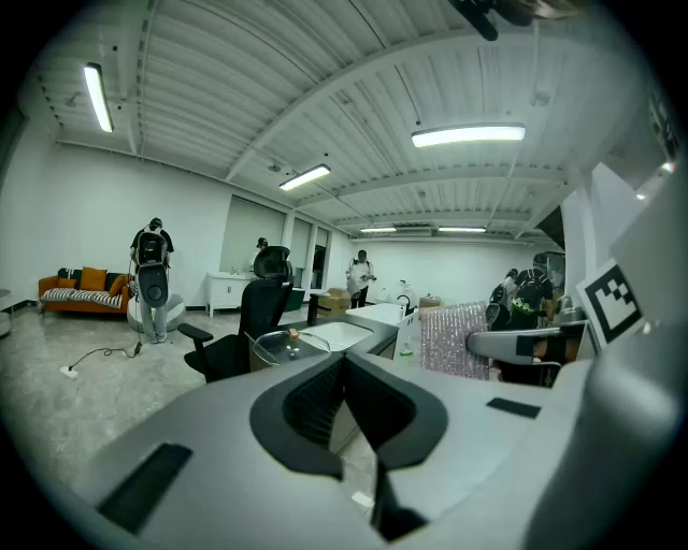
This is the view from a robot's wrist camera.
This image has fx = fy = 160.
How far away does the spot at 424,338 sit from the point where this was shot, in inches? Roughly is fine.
about 8in

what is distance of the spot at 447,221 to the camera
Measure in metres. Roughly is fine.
about 3.90m

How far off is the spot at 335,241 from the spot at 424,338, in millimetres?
about 5481mm

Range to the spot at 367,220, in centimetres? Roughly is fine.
about 472cm

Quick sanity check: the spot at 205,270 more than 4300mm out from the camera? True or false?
false

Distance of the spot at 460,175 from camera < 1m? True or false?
false

